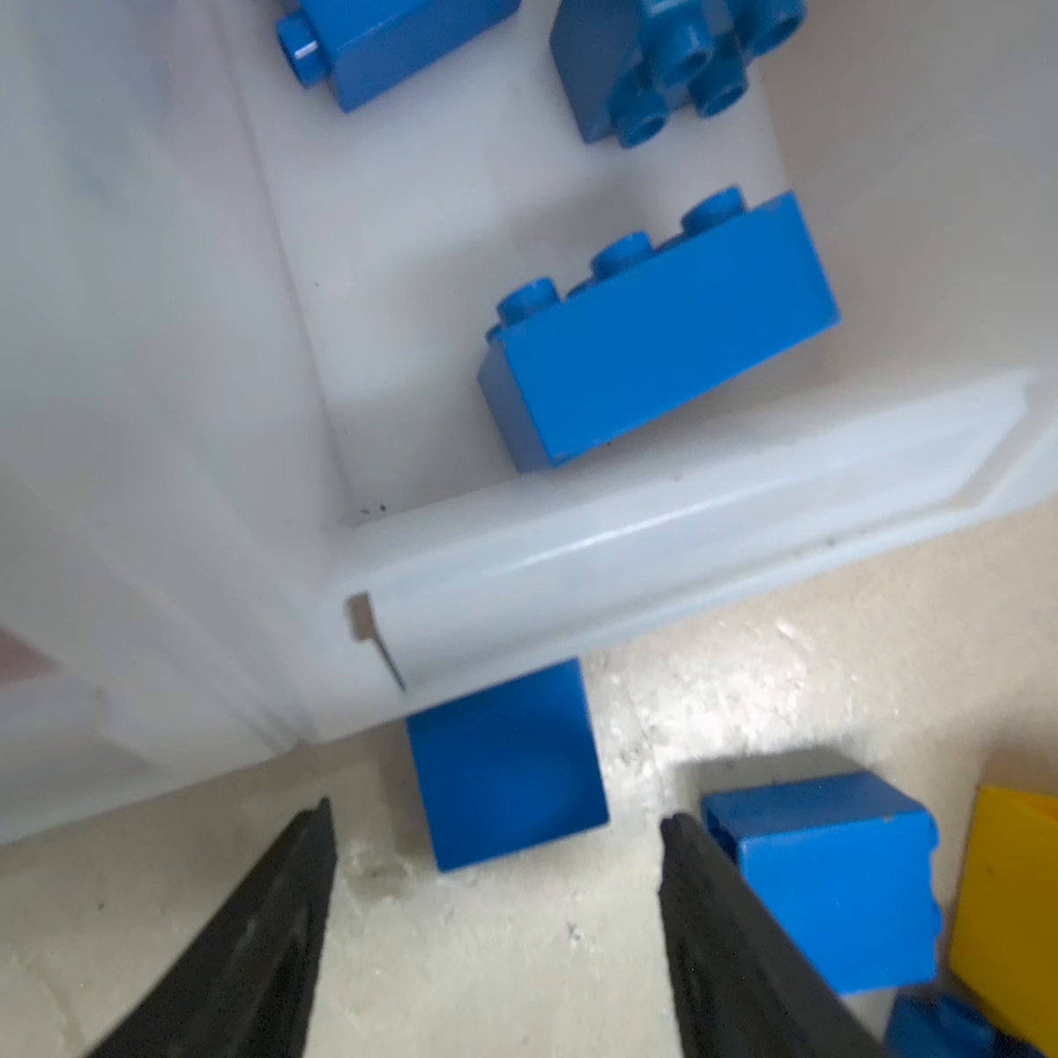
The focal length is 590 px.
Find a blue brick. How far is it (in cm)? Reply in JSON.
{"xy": [683, 314], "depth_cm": 8.4}
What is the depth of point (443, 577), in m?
0.070
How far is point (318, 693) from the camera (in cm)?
7.1
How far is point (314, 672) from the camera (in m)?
0.067
